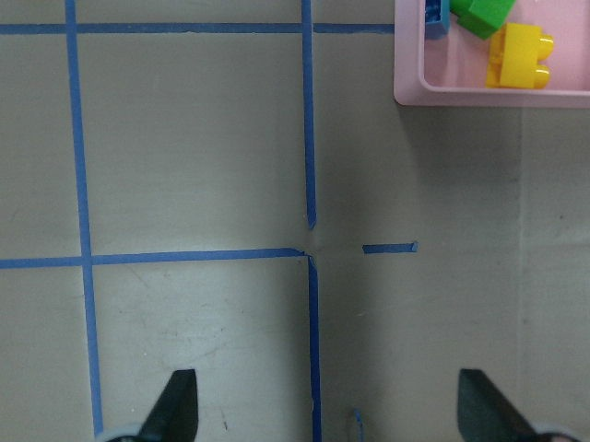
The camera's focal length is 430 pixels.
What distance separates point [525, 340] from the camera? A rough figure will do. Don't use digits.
four hundred ninety-four millimetres
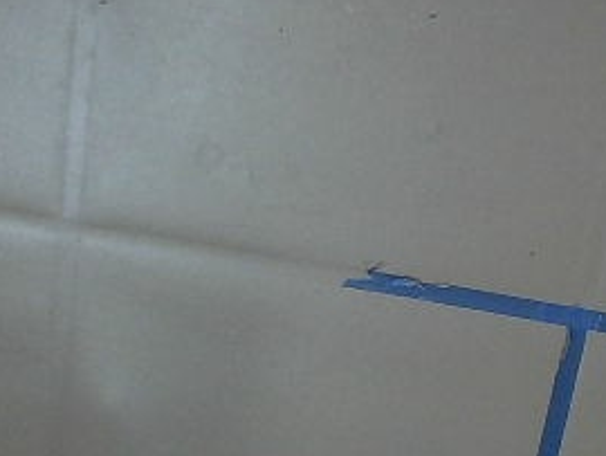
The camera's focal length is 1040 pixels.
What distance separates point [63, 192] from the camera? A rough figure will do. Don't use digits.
five hundred nine millimetres
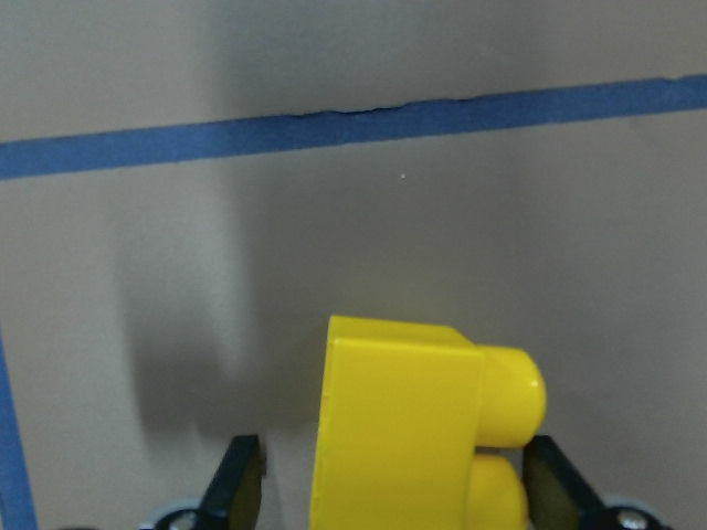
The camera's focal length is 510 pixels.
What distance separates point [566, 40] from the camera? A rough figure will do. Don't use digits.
one hundred fifty-one millimetres
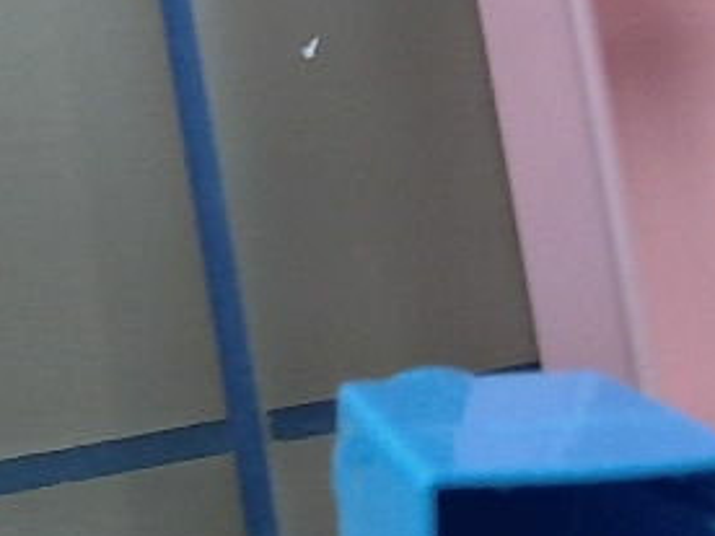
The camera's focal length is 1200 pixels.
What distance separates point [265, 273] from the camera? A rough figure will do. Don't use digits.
three hundred seventy-three millimetres
